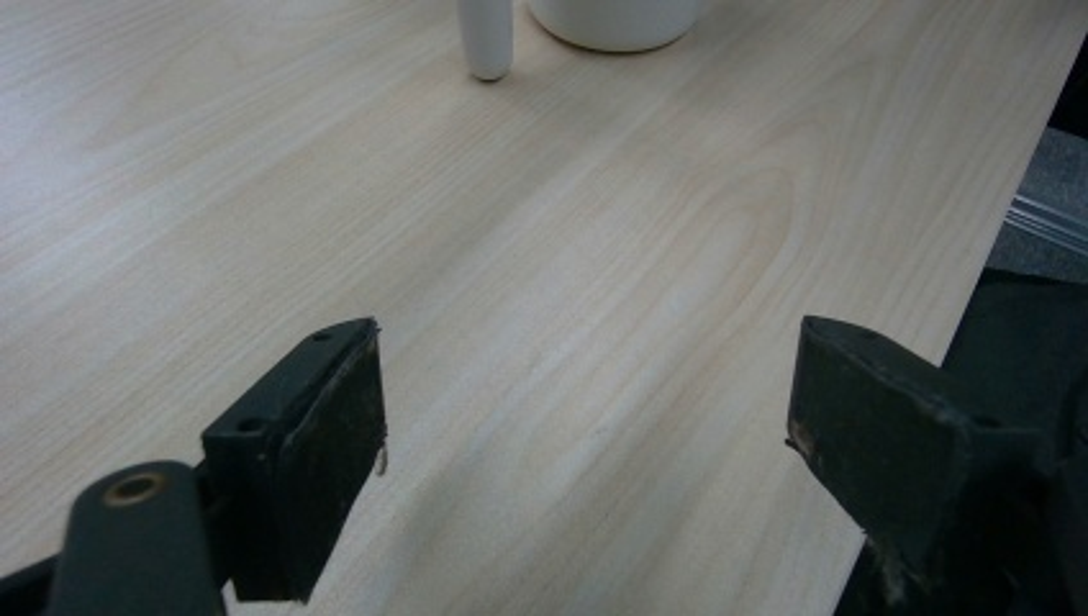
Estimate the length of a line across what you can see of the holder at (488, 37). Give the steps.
Physical span: about 1.6 cm
Edge pixels: (463, 41), (511, 41)
Span in the image = 511 - 463 = 48 px
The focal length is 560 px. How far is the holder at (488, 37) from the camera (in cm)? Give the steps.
Depth = focal length * physical span / span in the image = 560 * 1.6 / 48 = 18.7 cm
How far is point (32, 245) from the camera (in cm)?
15.7
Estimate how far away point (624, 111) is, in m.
0.195
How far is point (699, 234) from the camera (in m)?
0.165
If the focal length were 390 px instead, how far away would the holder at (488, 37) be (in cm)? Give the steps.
Depth = focal length * physical span / span in the image = 390 * 1.6 / 48 = 13.0 cm
